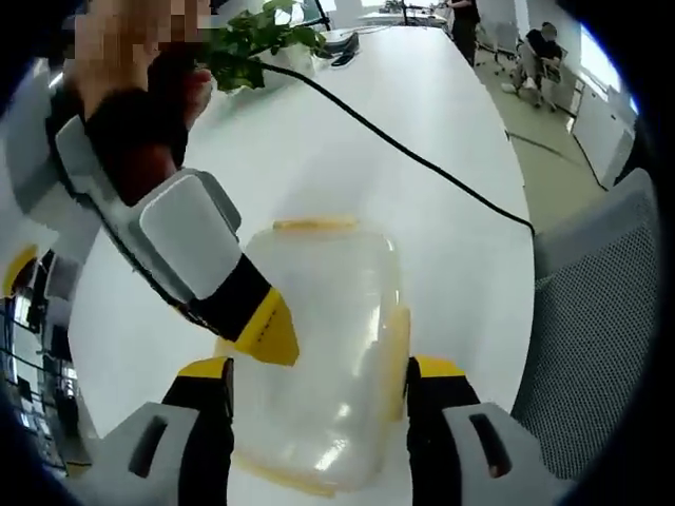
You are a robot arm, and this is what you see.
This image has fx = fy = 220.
Between point (381, 342) and point (368, 86), the nearer to the camera turns out to be point (381, 342).
The distance from the camera to point (490, 159) is 0.22 metres.
From point (437, 101) to point (381, 342) it is 0.40 metres.
From the lens, point (437, 101) is about 0.30 metres away.
Of point (243, 436) and point (347, 151), the one in front from the camera's view is point (243, 436).
The z-distance from the camera to point (509, 292) is 0.16 metres.
The segment joining point (490, 159) and point (368, 86) has a length of 0.30 metres.
